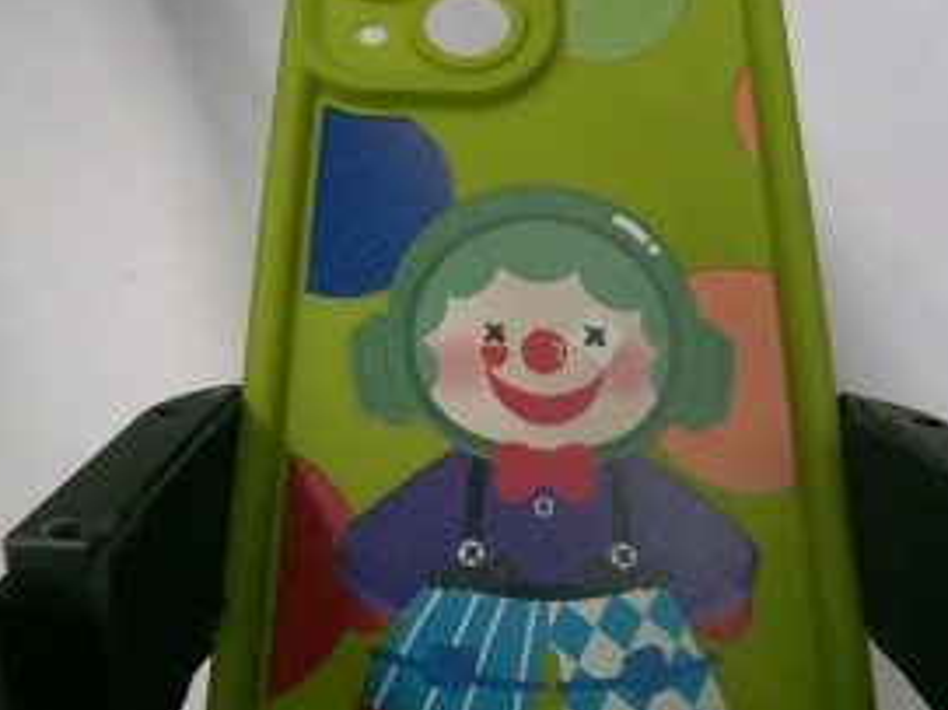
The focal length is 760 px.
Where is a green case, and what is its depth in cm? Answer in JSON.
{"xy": [543, 606], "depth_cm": 7.7}
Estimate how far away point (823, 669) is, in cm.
7.5
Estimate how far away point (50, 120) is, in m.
0.204
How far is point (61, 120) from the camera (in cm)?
20.3
